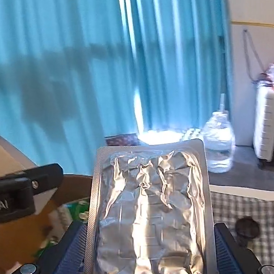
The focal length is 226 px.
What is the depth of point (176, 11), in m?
1.627
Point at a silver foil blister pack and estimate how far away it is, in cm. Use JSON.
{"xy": [149, 232], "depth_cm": 10.2}
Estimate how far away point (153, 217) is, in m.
0.106
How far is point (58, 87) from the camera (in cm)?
107.3
